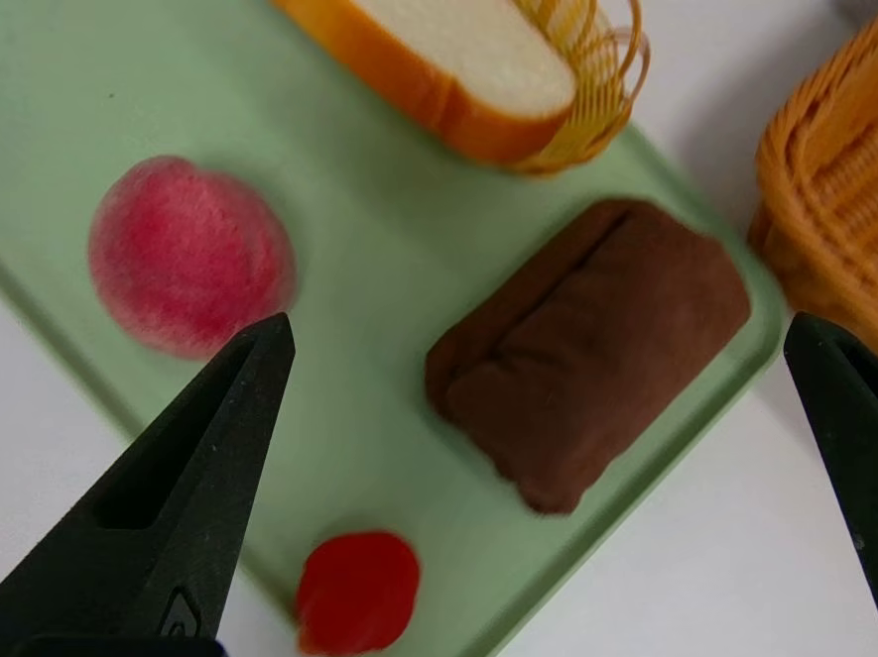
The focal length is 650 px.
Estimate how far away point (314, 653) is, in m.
0.228
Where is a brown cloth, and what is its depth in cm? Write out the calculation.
Pixel: (583, 345)
Edge pixels: (482, 449), (697, 234)
Size in pixels = sqrt((697 - 482)**2 + (449 - 234)**2) = 304 px
Physical size ~ 12.3 cm
Depth = focal length * physical size / size in pixels = 650 * 12.3 / 304 = 26.3 cm
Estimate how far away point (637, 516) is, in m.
0.297
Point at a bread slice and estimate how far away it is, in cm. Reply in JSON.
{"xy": [451, 55], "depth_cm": 22.9}
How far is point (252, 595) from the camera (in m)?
0.259
